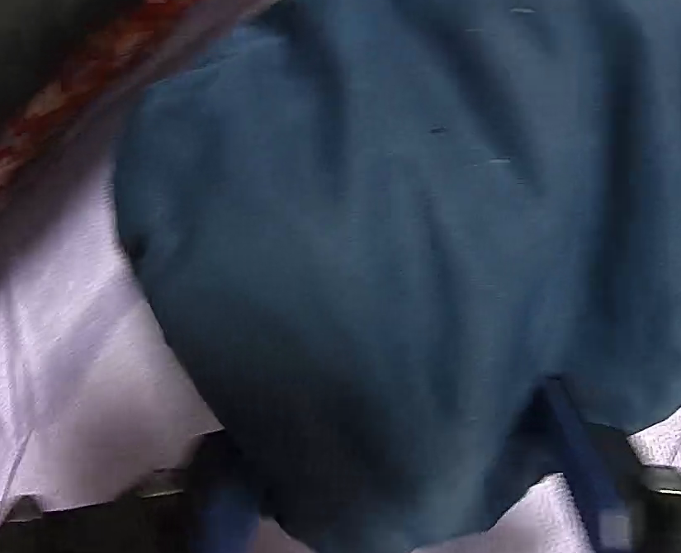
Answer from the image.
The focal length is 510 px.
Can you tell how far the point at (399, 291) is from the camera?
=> About 0.094m
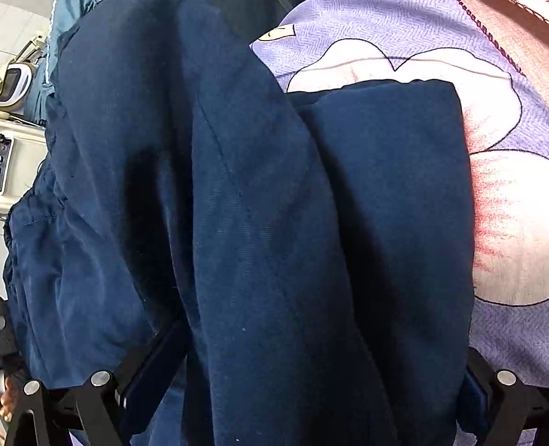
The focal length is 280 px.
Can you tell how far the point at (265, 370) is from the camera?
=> About 0.071m
